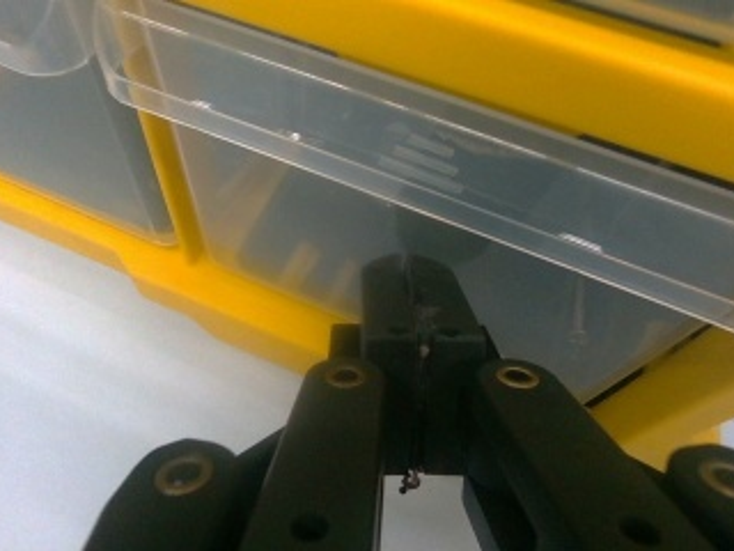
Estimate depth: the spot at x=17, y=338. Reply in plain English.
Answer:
In camera coordinates, the spot at x=17, y=338 has a depth of 15.5 cm.
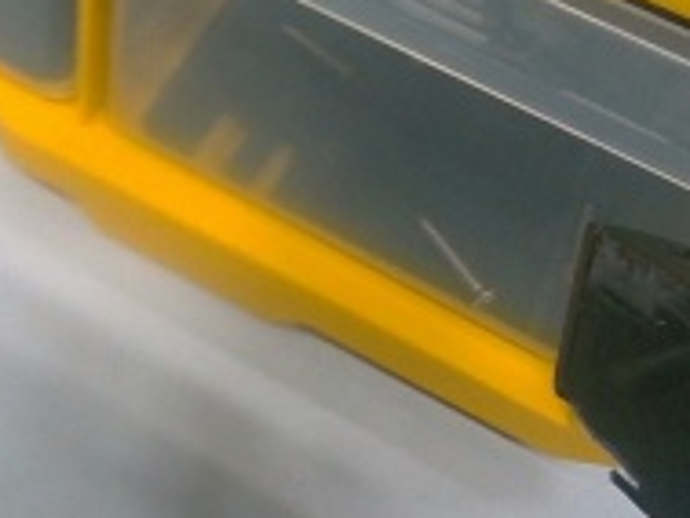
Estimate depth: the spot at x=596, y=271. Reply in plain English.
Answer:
In camera coordinates, the spot at x=596, y=271 has a depth of 9.6 cm.
